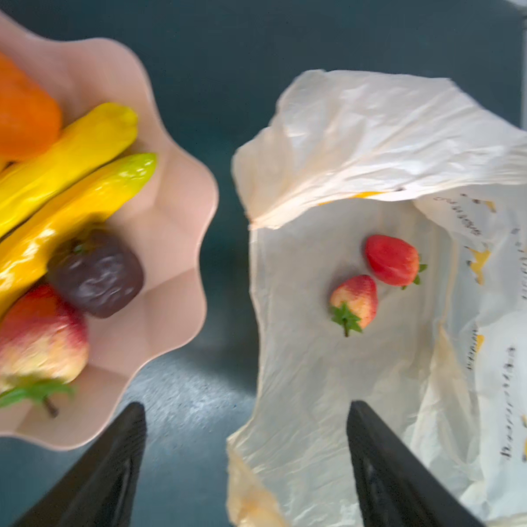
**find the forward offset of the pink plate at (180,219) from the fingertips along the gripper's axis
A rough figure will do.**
6 inches

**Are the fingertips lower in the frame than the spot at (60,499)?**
no

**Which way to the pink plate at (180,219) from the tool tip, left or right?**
left

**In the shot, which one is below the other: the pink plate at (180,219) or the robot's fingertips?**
the robot's fingertips

